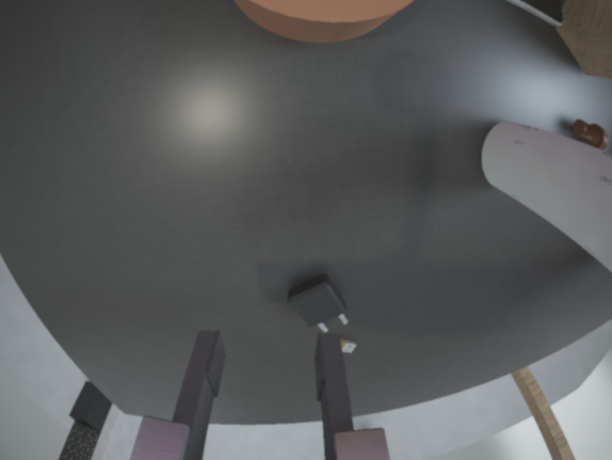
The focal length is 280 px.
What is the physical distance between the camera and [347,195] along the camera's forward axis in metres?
0.184

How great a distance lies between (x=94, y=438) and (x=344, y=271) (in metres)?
2.539

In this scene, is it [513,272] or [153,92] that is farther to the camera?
[513,272]

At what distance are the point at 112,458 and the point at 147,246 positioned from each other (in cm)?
116.1

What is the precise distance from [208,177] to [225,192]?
1.5cm

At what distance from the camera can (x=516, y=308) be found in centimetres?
25.2

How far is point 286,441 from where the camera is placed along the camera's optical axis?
2.021 metres

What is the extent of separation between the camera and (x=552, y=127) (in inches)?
6.32

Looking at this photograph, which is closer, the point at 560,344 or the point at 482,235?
the point at 482,235

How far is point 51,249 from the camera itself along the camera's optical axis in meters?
0.187

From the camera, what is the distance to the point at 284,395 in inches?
11.50

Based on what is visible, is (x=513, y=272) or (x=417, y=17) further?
(x=513, y=272)

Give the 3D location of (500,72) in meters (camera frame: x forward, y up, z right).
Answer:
(0.144, 0.115, 0.141)

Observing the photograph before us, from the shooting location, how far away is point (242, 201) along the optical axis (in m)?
0.182

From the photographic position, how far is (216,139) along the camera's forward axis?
162mm

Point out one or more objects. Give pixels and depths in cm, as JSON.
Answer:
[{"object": "can", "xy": [575, 193], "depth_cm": 8.9}, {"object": "bolt", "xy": [581, 133], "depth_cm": 14.5}]

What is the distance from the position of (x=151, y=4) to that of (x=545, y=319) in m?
0.525

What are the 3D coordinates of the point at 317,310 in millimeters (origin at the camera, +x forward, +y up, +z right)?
(206, -61, 9)
